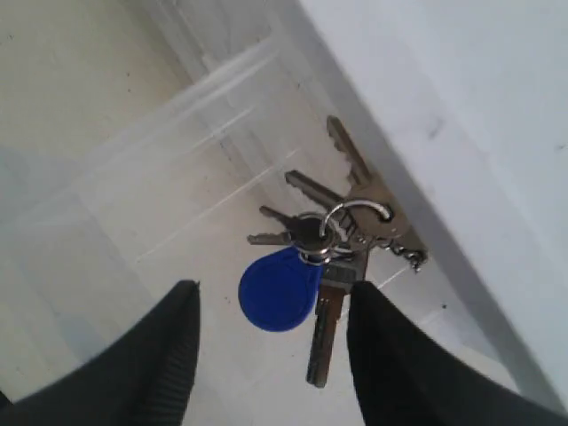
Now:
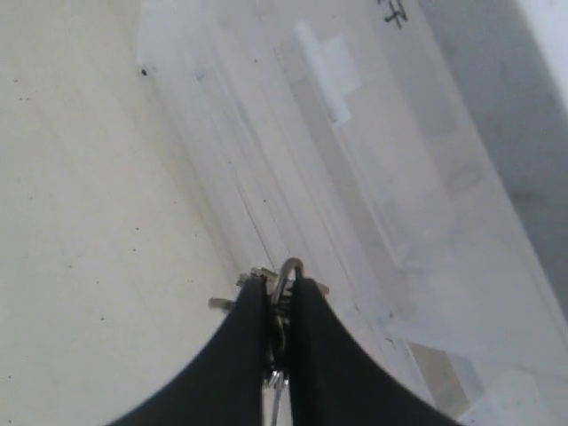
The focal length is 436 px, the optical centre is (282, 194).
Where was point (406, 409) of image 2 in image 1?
on the gripper
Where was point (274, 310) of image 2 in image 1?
on the gripper
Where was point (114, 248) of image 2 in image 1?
[111, 89]
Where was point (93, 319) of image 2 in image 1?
[108, 144]
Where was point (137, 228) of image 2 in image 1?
[125, 71]
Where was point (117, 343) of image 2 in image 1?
[130, 160]
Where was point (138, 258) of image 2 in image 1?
[132, 95]
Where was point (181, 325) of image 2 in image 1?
[177, 142]
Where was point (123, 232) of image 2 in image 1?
[115, 75]
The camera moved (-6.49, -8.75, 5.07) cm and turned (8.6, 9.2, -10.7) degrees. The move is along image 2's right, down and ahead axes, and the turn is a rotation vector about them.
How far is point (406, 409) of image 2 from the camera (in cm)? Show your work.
In image 1: it moves with the camera, so can't triangulate
Depth by eye ≈ 6.3 cm
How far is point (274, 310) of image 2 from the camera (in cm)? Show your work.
In image 1: it moves with the camera, so can't triangulate
Depth by eye ≈ 10.0 cm
